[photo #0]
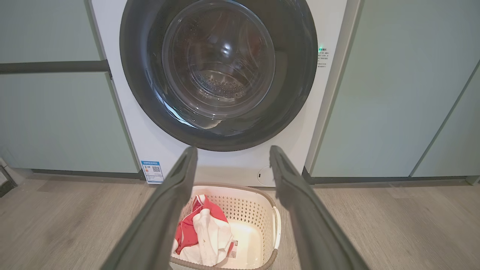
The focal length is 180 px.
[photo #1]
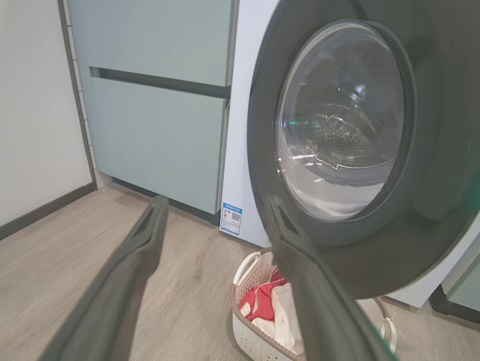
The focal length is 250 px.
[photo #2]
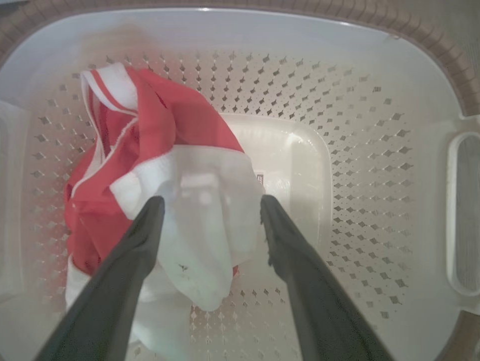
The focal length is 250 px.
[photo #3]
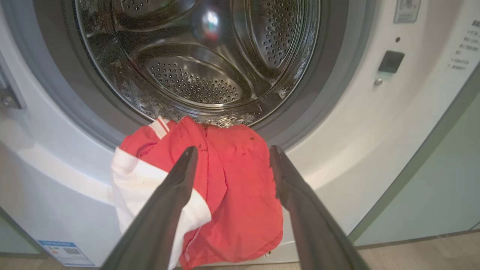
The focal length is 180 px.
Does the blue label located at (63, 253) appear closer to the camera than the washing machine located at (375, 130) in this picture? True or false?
False

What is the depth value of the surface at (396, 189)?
0.312 m

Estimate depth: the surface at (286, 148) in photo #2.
0.294 m

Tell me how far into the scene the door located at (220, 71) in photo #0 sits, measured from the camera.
0.526 m

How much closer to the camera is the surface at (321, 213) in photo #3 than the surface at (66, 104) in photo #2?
0.102 m

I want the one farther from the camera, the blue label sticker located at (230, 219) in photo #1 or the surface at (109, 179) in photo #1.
The surface at (109, 179) in photo #1

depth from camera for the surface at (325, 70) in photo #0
0.492 m

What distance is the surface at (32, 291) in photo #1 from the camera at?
0.624 m

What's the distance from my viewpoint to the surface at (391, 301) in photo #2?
0.190 m

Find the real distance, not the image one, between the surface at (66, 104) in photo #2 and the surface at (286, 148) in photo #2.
0.221 m

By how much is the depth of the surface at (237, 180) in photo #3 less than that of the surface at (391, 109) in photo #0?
0.319 m

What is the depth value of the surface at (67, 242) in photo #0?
0.565 m

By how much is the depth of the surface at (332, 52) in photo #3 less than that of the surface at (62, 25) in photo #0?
0.251 m

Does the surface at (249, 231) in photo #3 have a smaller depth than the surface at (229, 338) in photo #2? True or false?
False

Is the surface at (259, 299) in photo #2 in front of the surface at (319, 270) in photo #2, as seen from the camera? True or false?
False

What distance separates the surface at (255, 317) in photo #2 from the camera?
0.242 m

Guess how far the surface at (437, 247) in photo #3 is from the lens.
0.522 m

